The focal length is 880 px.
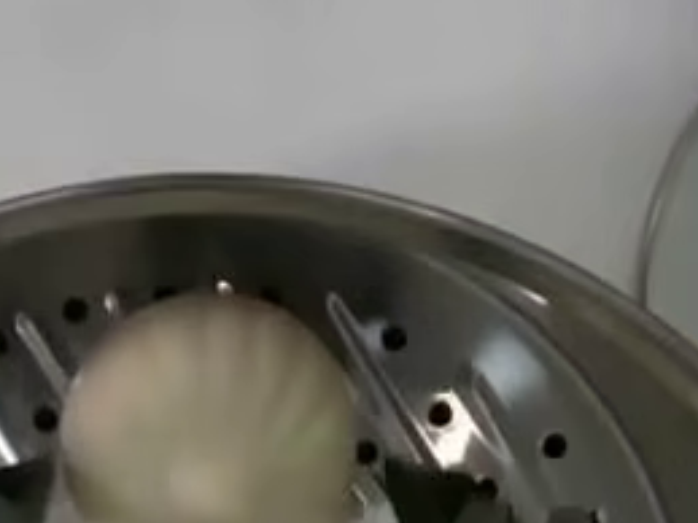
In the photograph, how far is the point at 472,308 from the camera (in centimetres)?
24.8

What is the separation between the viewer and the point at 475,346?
9.93 inches

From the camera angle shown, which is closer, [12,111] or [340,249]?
[340,249]

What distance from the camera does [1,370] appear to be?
8.91 inches

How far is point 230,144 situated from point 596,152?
159 mm

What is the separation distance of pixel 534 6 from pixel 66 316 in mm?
262

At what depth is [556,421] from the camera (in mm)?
258

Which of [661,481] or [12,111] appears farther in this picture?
[12,111]

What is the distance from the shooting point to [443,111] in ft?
1.288

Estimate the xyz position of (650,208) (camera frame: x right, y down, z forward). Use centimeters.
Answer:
(12.8, -2.3, 41.8)

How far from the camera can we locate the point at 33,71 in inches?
13.98

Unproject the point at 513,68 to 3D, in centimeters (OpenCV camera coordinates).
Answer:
(6.8, -8.3, 39.9)

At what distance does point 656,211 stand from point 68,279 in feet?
0.920

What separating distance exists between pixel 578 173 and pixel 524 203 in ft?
0.088

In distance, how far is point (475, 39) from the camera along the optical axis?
15.57 inches

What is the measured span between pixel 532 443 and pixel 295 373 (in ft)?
0.240

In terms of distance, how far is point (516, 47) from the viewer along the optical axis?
1.312ft

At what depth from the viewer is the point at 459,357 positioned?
0.252 meters

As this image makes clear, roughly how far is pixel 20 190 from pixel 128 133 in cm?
5.2

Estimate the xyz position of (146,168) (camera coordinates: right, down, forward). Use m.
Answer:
(-0.087, -0.040, 0.368)
